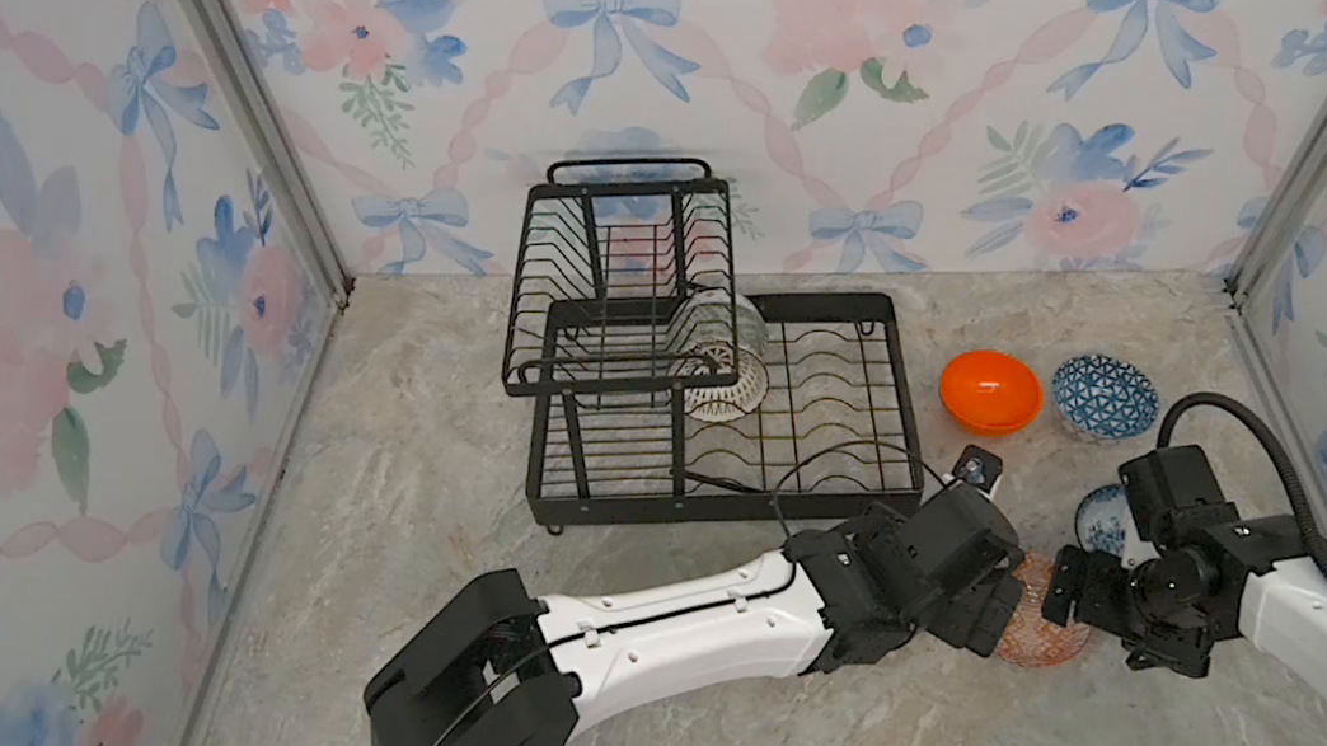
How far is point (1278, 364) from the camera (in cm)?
119.8
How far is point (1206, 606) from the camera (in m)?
0.631
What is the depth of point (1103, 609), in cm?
77.6
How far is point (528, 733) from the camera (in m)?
0.438
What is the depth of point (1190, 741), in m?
0.866
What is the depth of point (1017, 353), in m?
1.154
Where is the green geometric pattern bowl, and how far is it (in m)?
(745, 323), 1.096 m
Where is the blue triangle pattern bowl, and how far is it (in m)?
(1096, 397), 1.093 m
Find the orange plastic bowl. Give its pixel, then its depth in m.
(983, 393), 1.080 m
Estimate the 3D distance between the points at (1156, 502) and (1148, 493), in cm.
0.9
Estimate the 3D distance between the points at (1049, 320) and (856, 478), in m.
0.359
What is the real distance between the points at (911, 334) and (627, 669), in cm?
77.0
